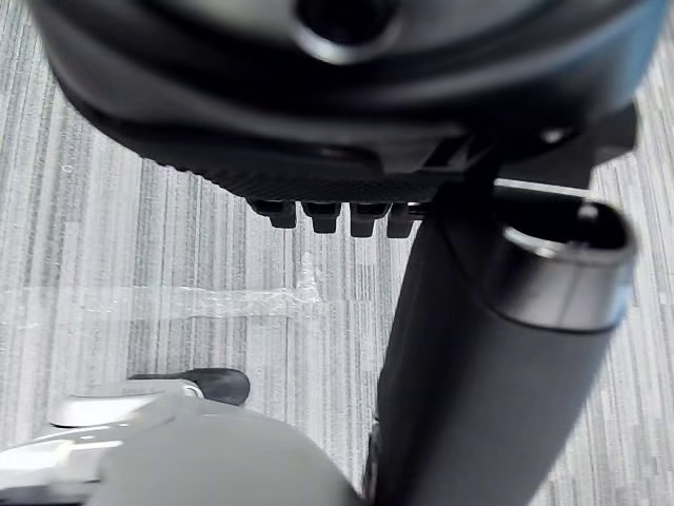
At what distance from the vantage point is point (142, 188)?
53.5 cm

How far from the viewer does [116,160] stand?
52.9 cm

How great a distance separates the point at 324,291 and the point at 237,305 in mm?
162

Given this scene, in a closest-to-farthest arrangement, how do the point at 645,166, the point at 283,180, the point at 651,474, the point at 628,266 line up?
1. the point at 628,266
2. the point at 283,180
3. the point at 651,474
4. the point at 645,166

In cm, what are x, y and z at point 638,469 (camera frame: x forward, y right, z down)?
(84.7, 80.8, 56.1)

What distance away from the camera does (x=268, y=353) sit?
562 mm

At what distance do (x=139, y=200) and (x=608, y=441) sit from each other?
1225 millimetres

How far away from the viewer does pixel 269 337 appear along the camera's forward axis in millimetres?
566

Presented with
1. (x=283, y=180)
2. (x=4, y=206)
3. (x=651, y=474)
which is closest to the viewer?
(x=283, y=180)

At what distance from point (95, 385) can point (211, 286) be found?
0.223 metres

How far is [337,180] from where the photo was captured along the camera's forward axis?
0.198 ft

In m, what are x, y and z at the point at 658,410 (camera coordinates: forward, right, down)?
(0.908, 0.920, 0.423)

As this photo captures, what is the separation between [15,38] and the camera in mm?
509

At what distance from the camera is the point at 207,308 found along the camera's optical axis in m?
0.541

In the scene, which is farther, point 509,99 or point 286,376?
point 286,376

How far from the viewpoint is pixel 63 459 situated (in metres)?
0.181

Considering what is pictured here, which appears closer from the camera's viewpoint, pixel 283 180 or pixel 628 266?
pixel 628 266

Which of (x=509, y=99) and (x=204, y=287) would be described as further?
(x=204, y=287)

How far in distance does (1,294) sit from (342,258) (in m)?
0.539

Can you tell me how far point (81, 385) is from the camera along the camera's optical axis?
0.477 m

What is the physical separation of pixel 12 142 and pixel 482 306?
743mm

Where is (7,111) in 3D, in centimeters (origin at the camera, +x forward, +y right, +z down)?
(49.1, -55.6, -25.5)

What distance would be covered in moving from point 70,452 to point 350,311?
18.57 inches
